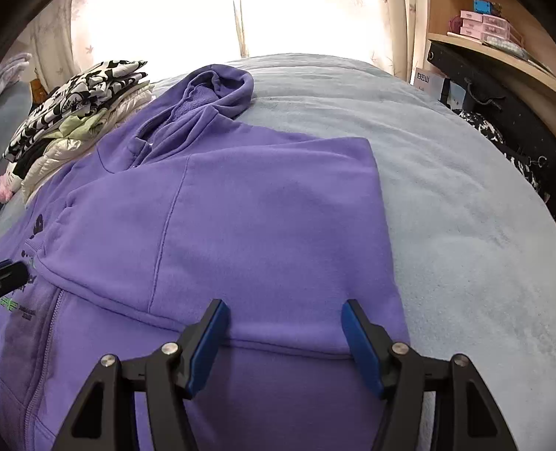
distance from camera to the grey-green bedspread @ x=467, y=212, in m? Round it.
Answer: 0.16 m.
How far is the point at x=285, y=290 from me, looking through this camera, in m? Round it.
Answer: Maybe 0.11 m.
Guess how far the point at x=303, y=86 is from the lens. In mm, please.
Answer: Roughly 407 mm from the viewpoint.
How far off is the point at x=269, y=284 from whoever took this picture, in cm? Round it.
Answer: I'd say 12 cm.
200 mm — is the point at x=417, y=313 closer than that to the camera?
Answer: yep
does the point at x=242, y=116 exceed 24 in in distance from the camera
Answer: nope
